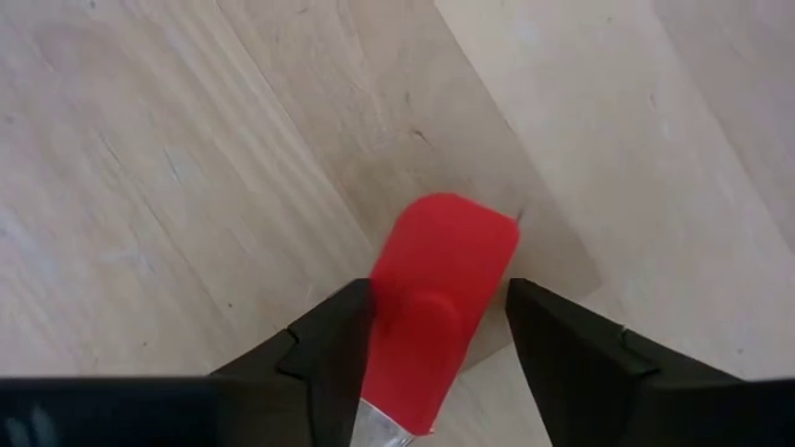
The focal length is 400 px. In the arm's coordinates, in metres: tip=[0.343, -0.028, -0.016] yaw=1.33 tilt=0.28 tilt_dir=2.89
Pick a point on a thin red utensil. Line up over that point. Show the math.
Thin red utensil: pixel (454, 240)
Spot straight below the gripper: (439, 295)
Error right in the image ≈ 0.001 m
Error up in the image ≈ 0.017 m
Image right, in the arm's axes = (cos(yaw), sin(yaw)) = (cos(1.33), sin(1.33)) = (0.238, 0.971)
Image up, in the arm's axes = (-sin(yaw), cos(yaw)) = (-0.971, 0.238)
Move = error right × image right + error up × image up = 0.001 × (0.238, 0.971) + 0.017 × (-0.971, 0.238) = (-0.016, 0.005) m
Goal = tip + move = (0.343, -0.028) + (-0.016, 0.005) = (0.327, -0.023) m
Length of the move = √((-0.016)² + 0.005²) = 0.017 m
Lined up before the move (within 0.02 m)? 0.017 < 0.02, so yes
